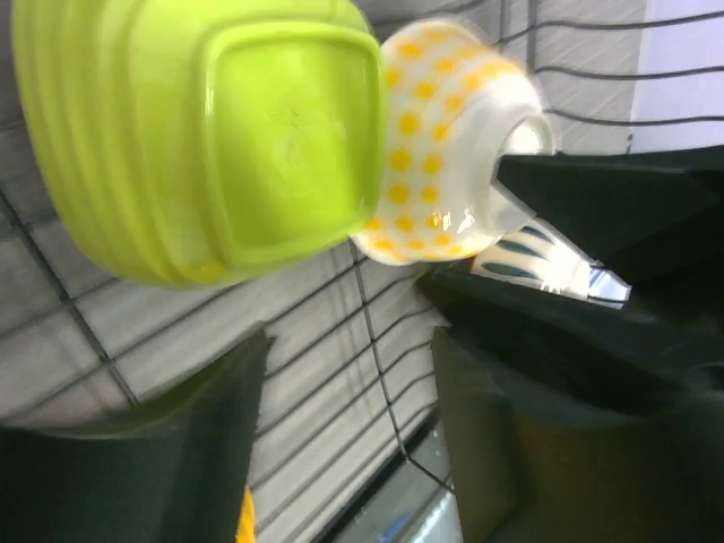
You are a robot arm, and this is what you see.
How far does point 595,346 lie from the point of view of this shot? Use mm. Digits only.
111

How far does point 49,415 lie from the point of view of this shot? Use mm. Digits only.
162

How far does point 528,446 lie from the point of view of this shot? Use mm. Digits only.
73

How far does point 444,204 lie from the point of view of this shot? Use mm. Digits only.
187

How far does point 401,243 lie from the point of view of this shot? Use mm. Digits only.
207

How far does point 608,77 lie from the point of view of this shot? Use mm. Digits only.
419

